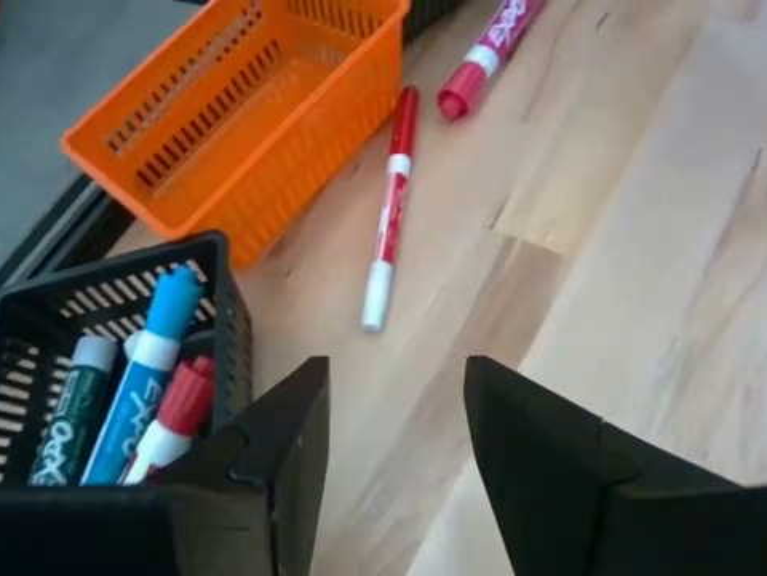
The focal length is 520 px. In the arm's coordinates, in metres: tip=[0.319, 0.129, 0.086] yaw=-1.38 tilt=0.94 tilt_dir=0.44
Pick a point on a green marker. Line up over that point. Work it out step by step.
Green marker: at (72, 432)
Spot straight below the gripper: (466, 477)
Gap right in the image ≈ -0.154 m
Gap up in the image ≈ 0.021 m
Image right, in the arm's axes = (cos(yaw), sin(yaw)) = (cos(-1.38), sin(-1.38)) = (0.190, -0.982)
Image up, in the arm's axes = (-sin(yaw), cos(yaw)) = (0.982, 0.190)
Move = gap right × image right + gap up × image up = -0.154 × (0.190, -0.982) + 0.021 × (0.982, 0.190) = (-0.009, 0.155) m
Target = tip + move = (0.319, 0.129) + (-0.009, 0.155) = (0.310, 0.284) m
Length of the move = √((-0.009)² + 0.155²) = 0.155 m
Lined up to begin with (within 0.02 m)? 0.155 ≥ 0.02, so no
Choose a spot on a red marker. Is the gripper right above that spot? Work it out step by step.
Red marker: at (400, 160)
Spot straight below the gripper: (466, 477)
Gap right in the image ≈ -0.013 m
Gap up in the image ≈ 0.144 m
Image right, in the arm's axes = (cos(yaw), sin(yaw)) = (cos(-1.38), sin(-1.38)) = (0.190, -0.982)
Image up, in the arm's axes = (-sin(yaw), cos(yaw)) = (0.982, 0.190)
Move = gap right × image right + gap up × image up = -0.013 × (0.190, -0.982) + 0.144 × (0.982, 0.190) = (0.139, 0.040) m
Target = tip + move = (0.319, 0.129) + (0.139, 0.040) = (0.458, 0.169) m
Length of the move = √(0.139² + 0.040²) = 0.145 m
Lined up (within 0.02 m)? 0.145 ≥ 0.02, so no
